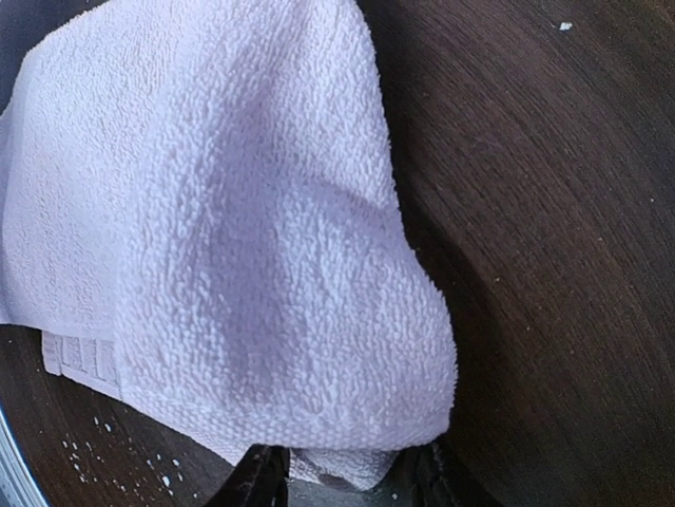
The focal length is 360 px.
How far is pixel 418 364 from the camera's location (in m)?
0.073

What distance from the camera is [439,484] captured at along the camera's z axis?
0.202ft

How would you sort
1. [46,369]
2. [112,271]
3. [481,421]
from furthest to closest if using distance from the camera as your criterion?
[46,369], [112,271], [481,421]

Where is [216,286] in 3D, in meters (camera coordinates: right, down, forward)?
(-0.025, 0.007, 0.068)

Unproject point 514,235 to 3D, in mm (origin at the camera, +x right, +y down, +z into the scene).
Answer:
(46, -4, 89)

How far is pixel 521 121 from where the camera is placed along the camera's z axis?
0.089 meters

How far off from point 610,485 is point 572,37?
144 mm

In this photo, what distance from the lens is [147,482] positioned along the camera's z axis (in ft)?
0.409

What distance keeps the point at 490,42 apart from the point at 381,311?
0.087 m

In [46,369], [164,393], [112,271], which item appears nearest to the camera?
[164,393]

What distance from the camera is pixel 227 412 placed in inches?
2.50

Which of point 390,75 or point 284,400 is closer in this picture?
point 284,400

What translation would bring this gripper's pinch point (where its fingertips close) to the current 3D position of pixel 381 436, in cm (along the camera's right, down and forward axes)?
(0.7, -1.4, -2.2)

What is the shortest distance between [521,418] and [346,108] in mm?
97

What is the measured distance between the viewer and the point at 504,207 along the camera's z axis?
0.294 feet

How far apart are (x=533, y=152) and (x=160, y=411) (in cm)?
11.2

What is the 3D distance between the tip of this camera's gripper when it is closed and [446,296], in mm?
50

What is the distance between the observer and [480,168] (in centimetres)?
9.2

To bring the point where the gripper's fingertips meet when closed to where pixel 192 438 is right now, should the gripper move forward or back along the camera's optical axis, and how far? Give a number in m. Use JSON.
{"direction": "forward", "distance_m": 0.023}

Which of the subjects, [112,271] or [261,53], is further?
[112,271]

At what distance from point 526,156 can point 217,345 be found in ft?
0.297

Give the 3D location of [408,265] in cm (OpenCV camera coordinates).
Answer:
(1.5, 0.3, 8.0)

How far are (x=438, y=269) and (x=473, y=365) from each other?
1.13 inches

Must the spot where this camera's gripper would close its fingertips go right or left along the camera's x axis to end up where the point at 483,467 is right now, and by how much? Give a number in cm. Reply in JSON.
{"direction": "right", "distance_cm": 4.0}

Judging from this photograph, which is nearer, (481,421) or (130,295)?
(130,295)

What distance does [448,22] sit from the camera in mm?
95

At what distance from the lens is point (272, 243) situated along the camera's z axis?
0.076 metres
